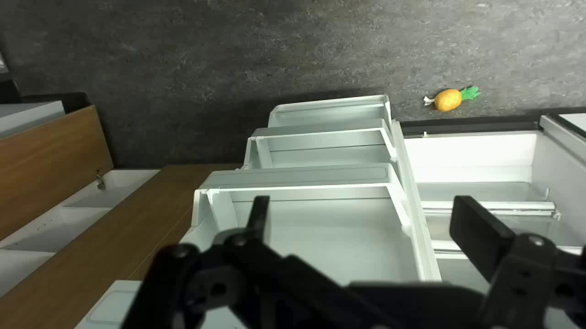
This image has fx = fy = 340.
the pineapple toy @ (448, 99) further from lens than the spot at (361, 180)
True or false? Answer: true
Can you tell how far the spot at (379, 98) is from the camera? Use metres. Just the number. Answer: 1.3
Is the spot at (85, 246) less than 1.7 meters away from where the picture was taken? True or false? Answer: true
Estimate depth: the spot at (560, 13). Use metres. Just the number. Answer: 1.2
From where this photo was taken, how far away is the spot at (454, 50)? Use metres. Just the number. Answer: 1.3
